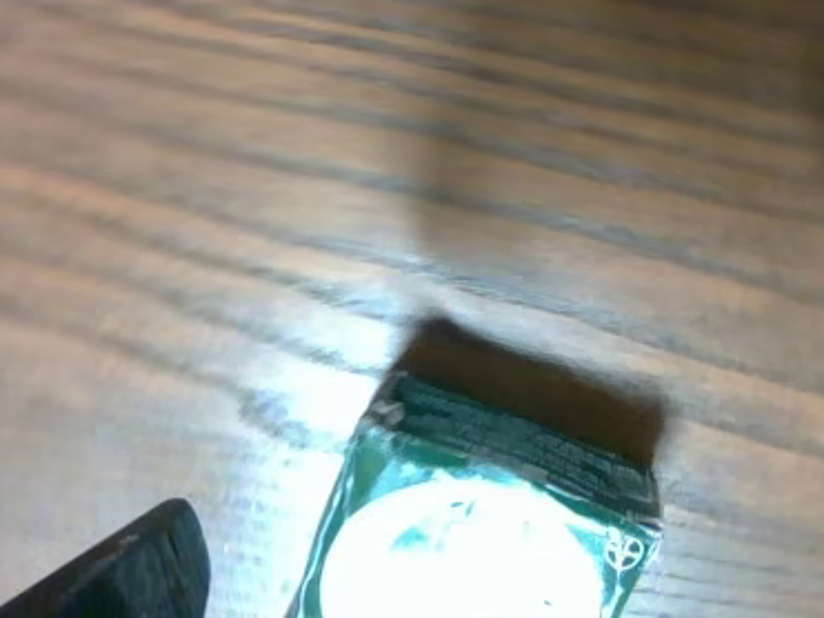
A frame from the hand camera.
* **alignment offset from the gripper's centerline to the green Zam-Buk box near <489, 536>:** 0.5 cm left, 2.8 cm down
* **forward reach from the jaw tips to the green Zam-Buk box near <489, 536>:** 3.1 cm
